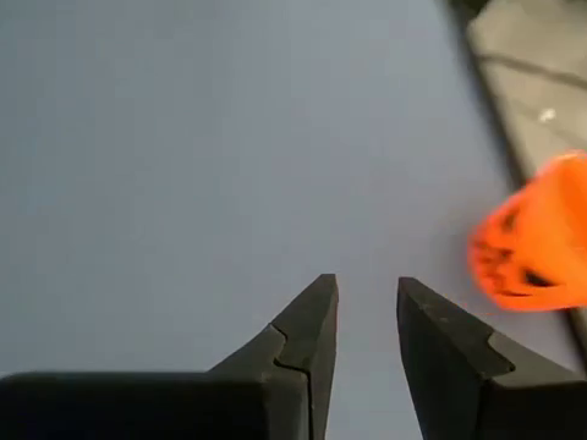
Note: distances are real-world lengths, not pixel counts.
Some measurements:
### I'm wondering how far pixel 346,183 is from pixel 187,70.
about 18.6 cm

### Out of pixel 0,275 and pixel 351,292, which one is the farther away?
pixel 351,292

### Compute the norm of the vector from pixel 0,275 to pixel 351,292.
about 25.2 cm

